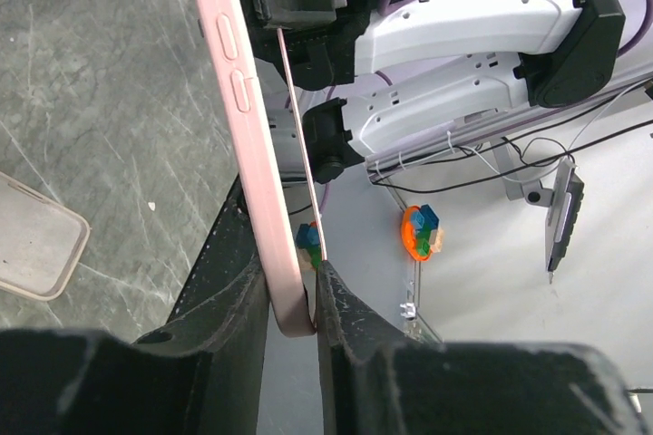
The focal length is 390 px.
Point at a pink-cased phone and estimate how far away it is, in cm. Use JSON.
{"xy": [224, 26], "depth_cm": 10.6}
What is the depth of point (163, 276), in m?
0.389
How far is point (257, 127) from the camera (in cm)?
11.2
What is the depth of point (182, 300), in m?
0.400
